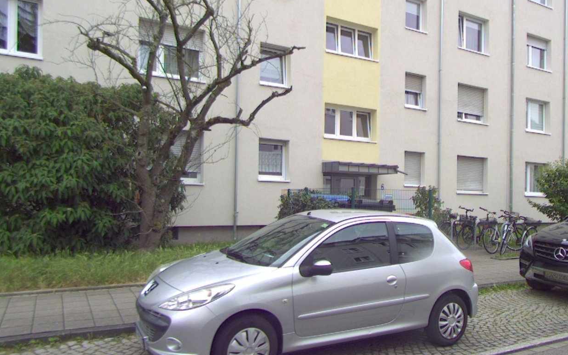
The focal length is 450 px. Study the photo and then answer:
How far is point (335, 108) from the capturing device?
50.4 ft

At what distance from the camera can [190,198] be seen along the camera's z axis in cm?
1275

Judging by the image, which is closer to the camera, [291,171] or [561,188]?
[291,171]

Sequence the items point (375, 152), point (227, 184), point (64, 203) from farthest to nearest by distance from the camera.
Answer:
point (375, 152), point (227, 184), point (64, 203)

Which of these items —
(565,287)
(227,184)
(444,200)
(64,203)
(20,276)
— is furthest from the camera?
(444,200)

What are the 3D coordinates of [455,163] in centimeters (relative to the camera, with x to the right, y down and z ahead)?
(686, -54, 1777)

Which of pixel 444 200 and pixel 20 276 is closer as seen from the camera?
pixel 20 276

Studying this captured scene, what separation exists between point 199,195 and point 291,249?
893cm

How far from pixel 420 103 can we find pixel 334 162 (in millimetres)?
5192

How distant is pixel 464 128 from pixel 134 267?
14558 mm

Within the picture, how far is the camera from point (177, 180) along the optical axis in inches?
427

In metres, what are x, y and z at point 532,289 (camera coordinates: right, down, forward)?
(4.33, 1.87, 7.57)

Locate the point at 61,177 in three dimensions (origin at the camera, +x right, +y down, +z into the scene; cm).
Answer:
(-380, 1, 804)

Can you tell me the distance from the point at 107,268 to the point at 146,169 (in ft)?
12.1

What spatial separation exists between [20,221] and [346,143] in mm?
9749

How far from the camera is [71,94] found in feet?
29.2

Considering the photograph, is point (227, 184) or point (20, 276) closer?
point (20, 276)

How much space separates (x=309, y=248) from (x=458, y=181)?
1503 centimetres

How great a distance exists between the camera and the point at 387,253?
4.67 meters

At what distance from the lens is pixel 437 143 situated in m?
17.0

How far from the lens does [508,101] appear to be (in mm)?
18887

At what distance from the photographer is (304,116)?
14451 millimetres

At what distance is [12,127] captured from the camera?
26.9ft
